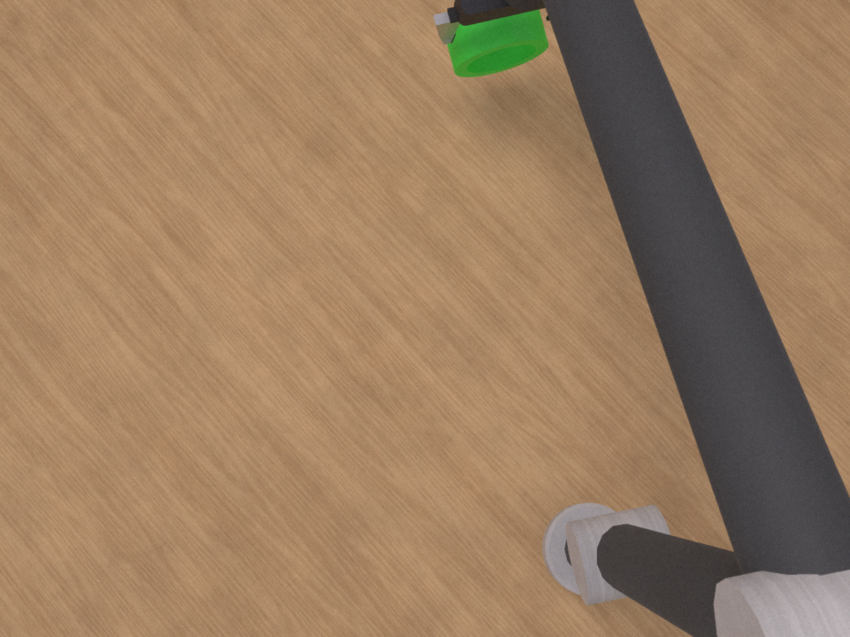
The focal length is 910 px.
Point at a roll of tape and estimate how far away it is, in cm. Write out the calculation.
Pixel: (495, 39)
Endpoints: (450, 54), (545, 36)
Size in pixels = sqrt((545 - 450)**2 + (54 - 36)**2) = 97 px
Real size ~ 9.9 cm
Depth = focal length * real size / size in pixels = 910 * 9.9 / 97 = 92.9 cm
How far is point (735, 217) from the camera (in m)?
1.11
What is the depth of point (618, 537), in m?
0.76
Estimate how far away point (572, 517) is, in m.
1.00
